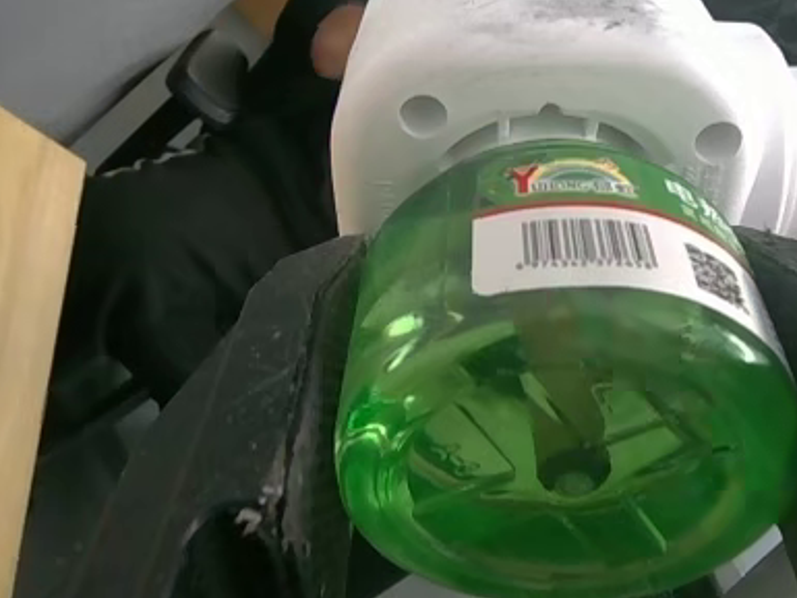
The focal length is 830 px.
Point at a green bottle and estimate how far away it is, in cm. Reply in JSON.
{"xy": [570, 425], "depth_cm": 7.1}
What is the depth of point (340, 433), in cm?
7.1
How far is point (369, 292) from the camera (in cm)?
7.9
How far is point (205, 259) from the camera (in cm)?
90.4
